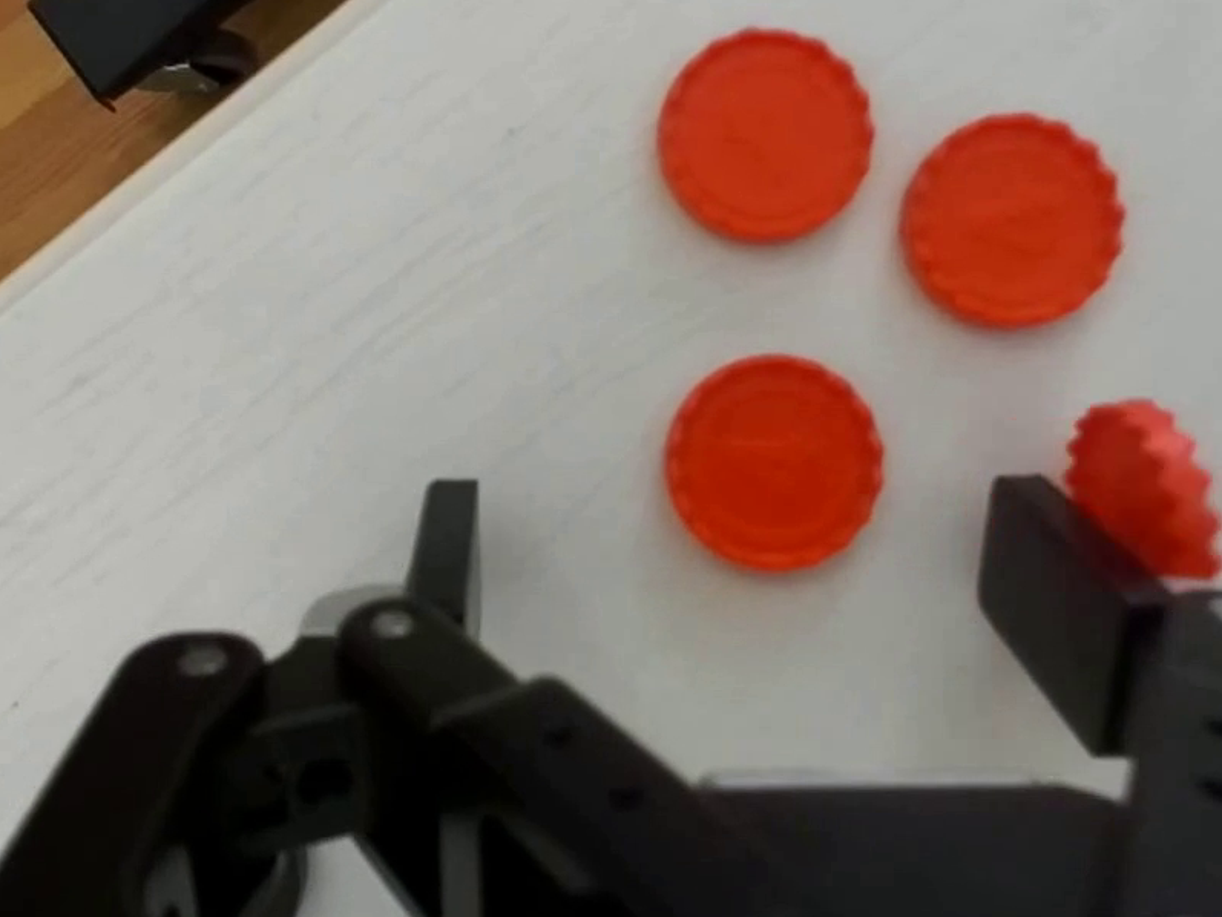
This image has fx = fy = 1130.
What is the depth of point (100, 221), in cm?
17.2
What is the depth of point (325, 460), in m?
0.168
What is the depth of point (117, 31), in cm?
65.9
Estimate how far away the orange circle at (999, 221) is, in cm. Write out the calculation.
Actual size ≈ 3.2 cm
Edge pixels: (902, 221), (1123, 221)
Size in the image = 1123 − 902 = 221 px
Distance from the camera = focal length × actual size ÷ size in the image = 1130 × 3.2 ÷ 221 = 16.4 cm
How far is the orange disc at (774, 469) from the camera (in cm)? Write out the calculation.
Actual size ≈ 3.1 cm
Edge pixels: (774, 356), (774, 571)
Size in the image = 571 − 356 = 215 px
Distance from the camera = focal length × actual size ÷ size in the image = 1130 × 3.1 ÷ 215 = 16.3 cm
